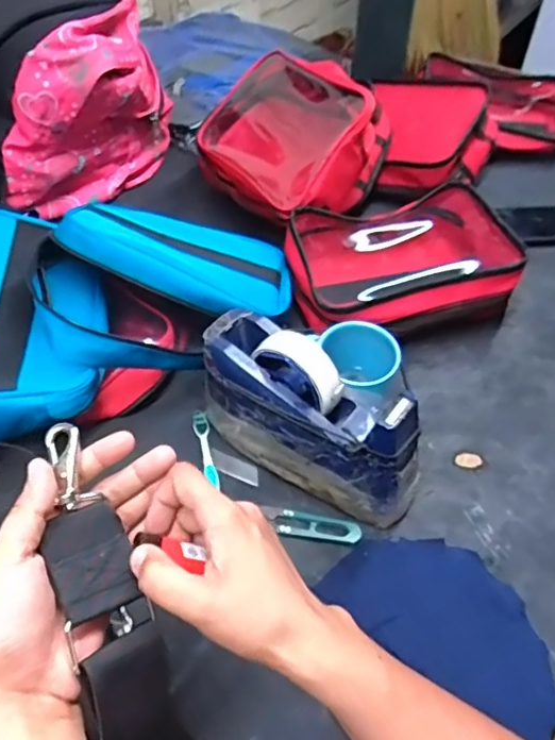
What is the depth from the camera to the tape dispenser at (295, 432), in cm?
52.4
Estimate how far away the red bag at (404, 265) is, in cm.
68.9
